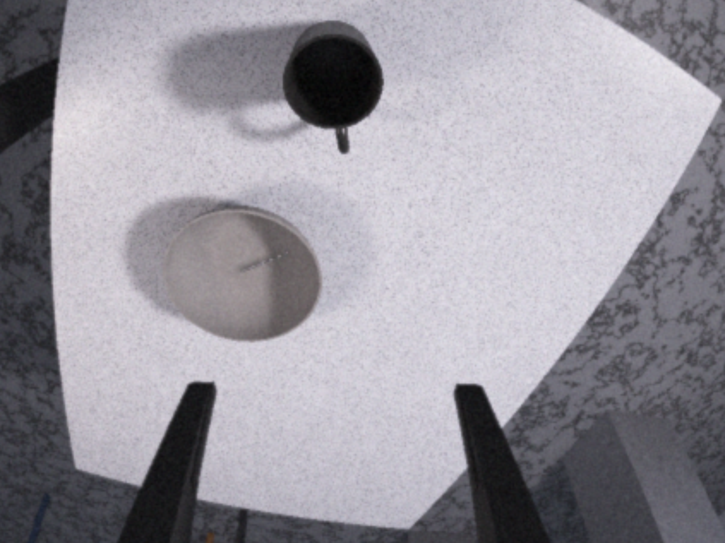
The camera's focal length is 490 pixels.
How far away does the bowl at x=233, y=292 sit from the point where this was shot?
Approx. 572 millimeters.
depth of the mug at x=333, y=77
Approx. 442 millimeters.
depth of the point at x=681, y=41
Approx. 1168 millimeters.
